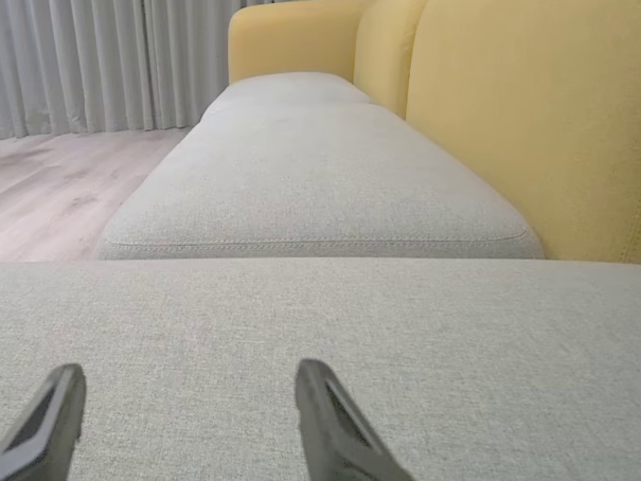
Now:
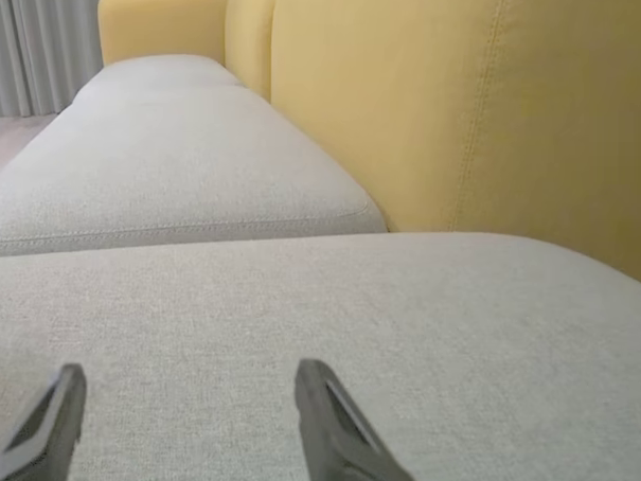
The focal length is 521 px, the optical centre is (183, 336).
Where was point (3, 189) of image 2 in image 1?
[152, 196]
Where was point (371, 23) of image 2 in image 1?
[539, 43]
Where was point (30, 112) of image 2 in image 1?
[153, 126]
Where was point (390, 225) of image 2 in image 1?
[549, 251]
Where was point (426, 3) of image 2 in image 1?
[610, 24]
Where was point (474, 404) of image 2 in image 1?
out of view
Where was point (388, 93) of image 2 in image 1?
[556, 116]
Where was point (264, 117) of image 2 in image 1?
[405, 136]
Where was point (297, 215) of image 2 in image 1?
[449, 236]
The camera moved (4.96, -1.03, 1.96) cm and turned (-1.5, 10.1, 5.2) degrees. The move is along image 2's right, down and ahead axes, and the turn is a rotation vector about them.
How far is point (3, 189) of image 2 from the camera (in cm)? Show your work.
Same point in image 1: (152, 196)
Lens distortion: small
Corrected for the turn = (152, 196) rotated by (1.5, -10.1, -5.2) degrees = (44, 185)
Disparity in x = 44 − 3 = 41 px
Pixels from centre = 44 − 183 = -139 px
Depth = (focal length × move right − pixels from centre × move ahead) / disparity = (521 × 4.96 − (-139) × 1.96) / 41 = (2584.16 − (-272.44)) / 41 = 2856.6 / 41 = 69.7 cm
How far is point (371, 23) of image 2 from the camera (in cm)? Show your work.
Same point in image 1: (539, 43)
Lens distortion: too large to triangulate
Estimated depth ≈ 70.5 cm
